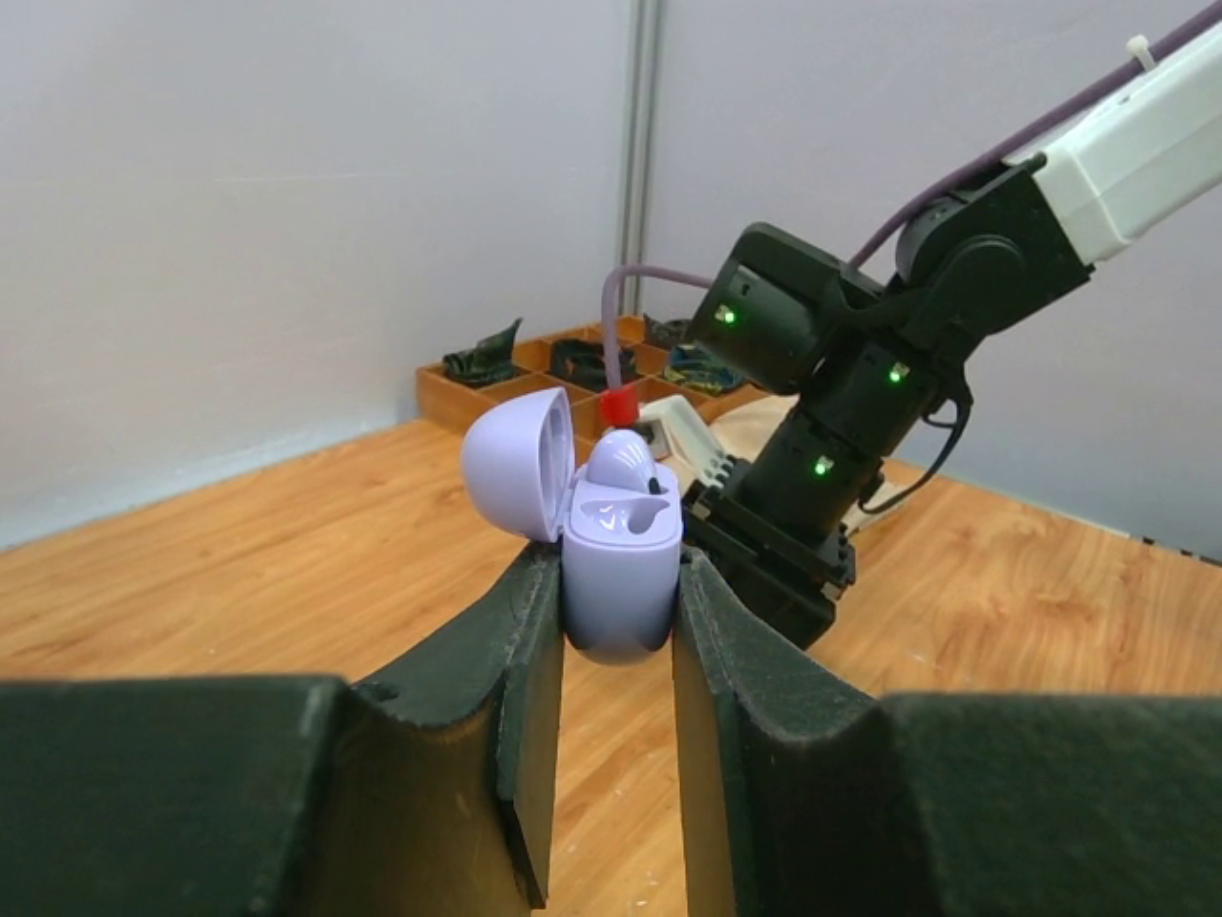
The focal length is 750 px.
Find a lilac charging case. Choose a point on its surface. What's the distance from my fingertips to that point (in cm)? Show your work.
Where the fingertips would meet: pixel (619, 558), depth ~ 14.9 cm
Lilac charging case: pixel (617, 530), depth ~ 12.2 cm
Ahead = object depth - fingertip depth = 12.2 - 14.9 = -2.7 cm
Right of the fingertips ~ 0.0 cm
Down from the fingertips ~ -0.8 cm
Straight-line distance = sqrt(ahead**2 + right**2 + down**2) = sqrt((-2.7)**2 + 0.0**2 + (-0.8)**2) = 2.8 cm
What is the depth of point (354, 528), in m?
0.58
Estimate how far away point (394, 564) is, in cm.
53.7
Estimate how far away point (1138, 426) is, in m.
0.70
